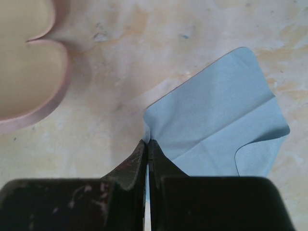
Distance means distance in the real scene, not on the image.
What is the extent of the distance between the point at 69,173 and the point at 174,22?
14.0 centimetres

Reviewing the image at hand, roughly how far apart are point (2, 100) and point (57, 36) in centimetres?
5.8

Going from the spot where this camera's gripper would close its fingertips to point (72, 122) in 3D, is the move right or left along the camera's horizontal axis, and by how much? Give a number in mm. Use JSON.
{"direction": "left", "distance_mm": 57}

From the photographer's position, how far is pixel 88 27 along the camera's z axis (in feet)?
0.41

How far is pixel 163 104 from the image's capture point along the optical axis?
144mm

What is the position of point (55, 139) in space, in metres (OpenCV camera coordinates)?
(-0.075, 0.017, 0.143)

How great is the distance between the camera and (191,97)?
0.475ft

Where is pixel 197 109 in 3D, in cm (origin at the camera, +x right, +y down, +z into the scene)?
(3.4, -0.6, 14.8)

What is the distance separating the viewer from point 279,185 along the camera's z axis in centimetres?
17.9

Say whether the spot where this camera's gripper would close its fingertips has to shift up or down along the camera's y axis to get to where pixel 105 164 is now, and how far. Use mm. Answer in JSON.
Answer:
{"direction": "down", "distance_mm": 18}

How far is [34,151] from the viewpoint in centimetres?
14.4

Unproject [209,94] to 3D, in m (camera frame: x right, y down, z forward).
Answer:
(0.043, -0.018, 0.146)

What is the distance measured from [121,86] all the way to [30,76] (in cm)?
6.0

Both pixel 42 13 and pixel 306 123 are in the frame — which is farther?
pixel 306 123

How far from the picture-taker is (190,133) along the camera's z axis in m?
0.15

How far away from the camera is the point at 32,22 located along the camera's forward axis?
11.2 cm

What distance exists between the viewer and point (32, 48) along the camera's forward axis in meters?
0.12

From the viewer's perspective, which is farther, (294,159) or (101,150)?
(294,159)

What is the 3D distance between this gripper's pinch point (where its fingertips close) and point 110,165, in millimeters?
37

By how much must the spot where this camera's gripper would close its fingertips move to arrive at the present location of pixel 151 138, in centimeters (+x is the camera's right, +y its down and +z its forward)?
(0.2, -0.3, 0.2)

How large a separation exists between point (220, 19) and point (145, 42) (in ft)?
0.18

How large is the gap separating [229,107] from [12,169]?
0.18 m

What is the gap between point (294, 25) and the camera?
0.14 m

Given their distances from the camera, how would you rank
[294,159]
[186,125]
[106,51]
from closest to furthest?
[106,51], [186,125], [294,159]

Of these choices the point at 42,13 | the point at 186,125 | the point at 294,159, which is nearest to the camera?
the point at 42,13

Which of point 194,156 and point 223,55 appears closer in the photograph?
point 223,55

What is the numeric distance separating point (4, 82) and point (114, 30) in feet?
0.27
